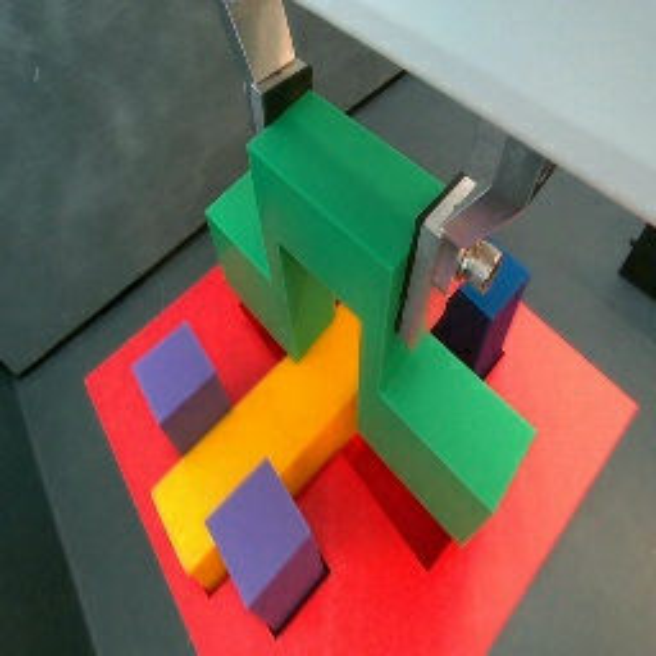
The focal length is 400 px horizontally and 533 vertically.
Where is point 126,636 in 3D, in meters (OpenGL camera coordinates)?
(-0.115, -0.136, -0.236)

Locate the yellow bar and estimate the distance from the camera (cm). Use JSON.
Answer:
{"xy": [270, 439], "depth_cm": 19.4}

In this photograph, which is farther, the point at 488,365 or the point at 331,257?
the point at 488,365

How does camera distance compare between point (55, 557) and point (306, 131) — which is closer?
point (306, 131)

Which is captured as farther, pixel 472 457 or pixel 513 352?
pixel 513 352

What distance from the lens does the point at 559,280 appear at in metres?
0.318

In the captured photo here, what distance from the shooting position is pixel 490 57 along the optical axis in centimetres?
6.3

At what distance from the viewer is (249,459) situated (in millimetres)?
190

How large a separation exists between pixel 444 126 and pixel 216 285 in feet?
0.914

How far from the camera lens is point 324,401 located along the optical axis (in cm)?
20.0

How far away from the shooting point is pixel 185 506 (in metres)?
0.184

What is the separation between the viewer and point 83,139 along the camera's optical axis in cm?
32.9

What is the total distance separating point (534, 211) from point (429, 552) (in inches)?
10.02

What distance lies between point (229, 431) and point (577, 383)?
0.190 metres

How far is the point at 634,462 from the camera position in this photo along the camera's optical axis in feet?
0.829

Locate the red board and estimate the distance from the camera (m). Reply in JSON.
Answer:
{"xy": [552, 424], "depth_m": 0.213}

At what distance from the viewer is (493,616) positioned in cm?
17.8

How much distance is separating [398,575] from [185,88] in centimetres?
34.2

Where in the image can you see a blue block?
(488,295)

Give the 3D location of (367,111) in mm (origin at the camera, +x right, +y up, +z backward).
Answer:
(52, 180, -437)
